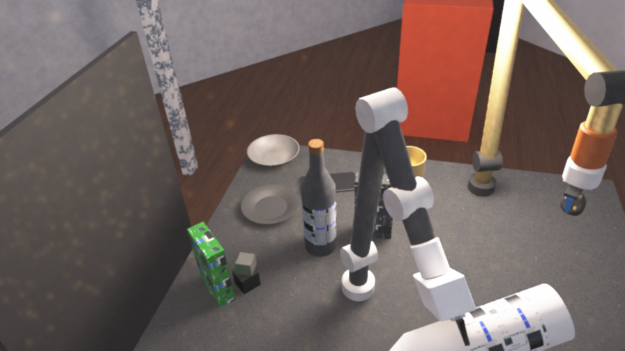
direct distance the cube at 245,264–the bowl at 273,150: 51.5 cm
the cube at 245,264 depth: 104.2 cm
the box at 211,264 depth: 96.5 cm
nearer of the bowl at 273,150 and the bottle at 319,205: the bottle
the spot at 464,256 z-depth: 113.3 cm
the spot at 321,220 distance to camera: 107.6 cm
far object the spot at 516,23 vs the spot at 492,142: the spot at 492,142
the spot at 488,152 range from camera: 121.6 cm
